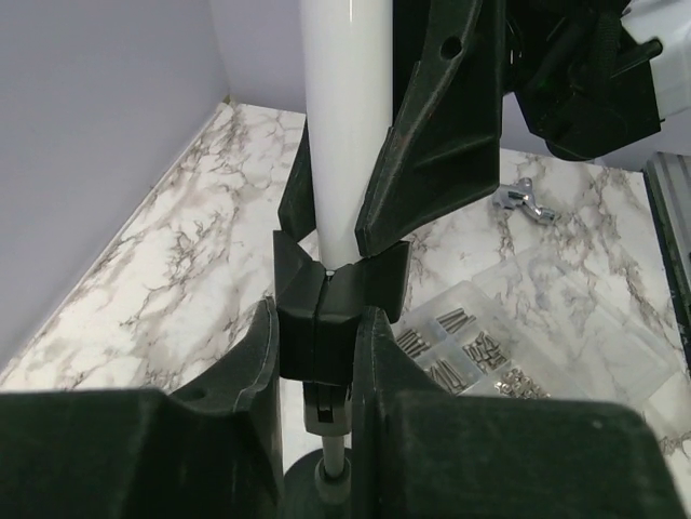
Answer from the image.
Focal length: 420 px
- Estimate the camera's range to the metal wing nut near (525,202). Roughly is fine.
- 595 mm
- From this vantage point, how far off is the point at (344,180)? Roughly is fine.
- 157 mm
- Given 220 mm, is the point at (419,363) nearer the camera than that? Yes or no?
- no
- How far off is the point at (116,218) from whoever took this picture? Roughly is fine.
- 571 mm
